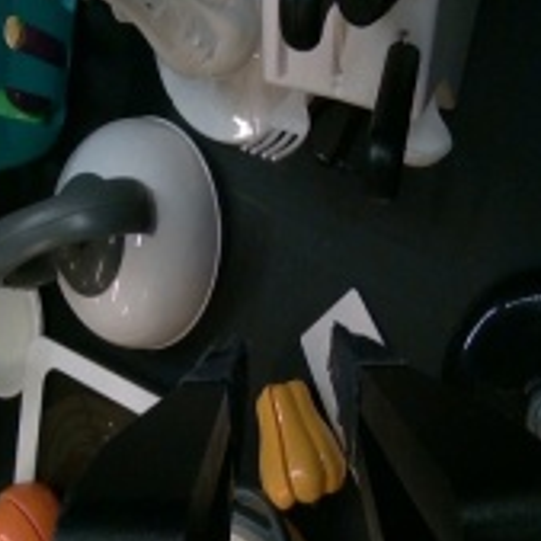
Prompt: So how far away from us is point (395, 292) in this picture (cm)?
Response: About 29.5 cm

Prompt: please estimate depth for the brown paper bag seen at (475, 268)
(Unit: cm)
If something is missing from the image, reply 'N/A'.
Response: N/A

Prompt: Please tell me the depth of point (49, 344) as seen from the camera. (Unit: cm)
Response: About 40.8 cm

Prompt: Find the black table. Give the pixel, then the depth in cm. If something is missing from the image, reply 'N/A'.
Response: (510, 161), 26.7 cm

